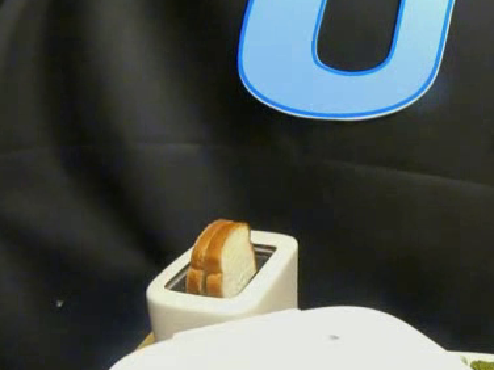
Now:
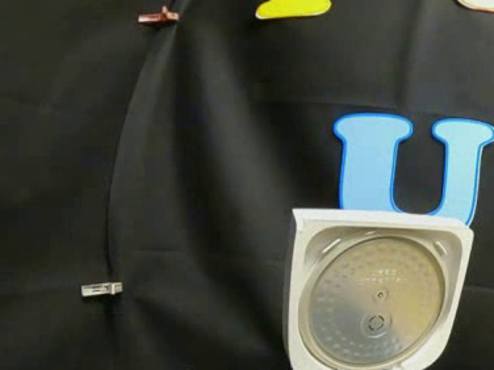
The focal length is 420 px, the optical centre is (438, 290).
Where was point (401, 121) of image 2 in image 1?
out of view
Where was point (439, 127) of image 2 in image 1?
out of view
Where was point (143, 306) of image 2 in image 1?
out of view
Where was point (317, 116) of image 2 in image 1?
out of view
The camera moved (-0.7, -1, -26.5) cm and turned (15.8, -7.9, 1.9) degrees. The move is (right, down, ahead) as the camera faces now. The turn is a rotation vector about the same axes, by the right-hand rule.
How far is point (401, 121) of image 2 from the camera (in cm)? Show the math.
In image 1: out of view, so can't triangulate
Depth by eye ~ 78.6 cm
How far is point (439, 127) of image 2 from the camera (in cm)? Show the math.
In image 1: out of view, so can't triangulate
Depth by eye ~ 79.3 cm
